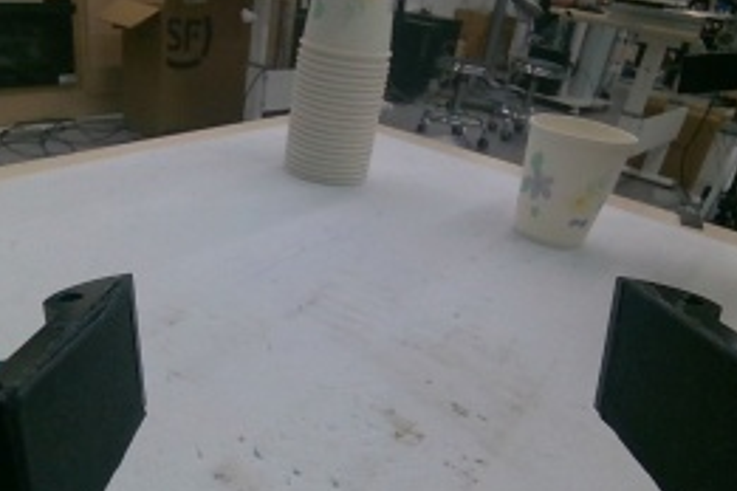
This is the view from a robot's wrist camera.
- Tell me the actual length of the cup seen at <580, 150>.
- 96 millimeters
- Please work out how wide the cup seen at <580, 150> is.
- 58 millimeters
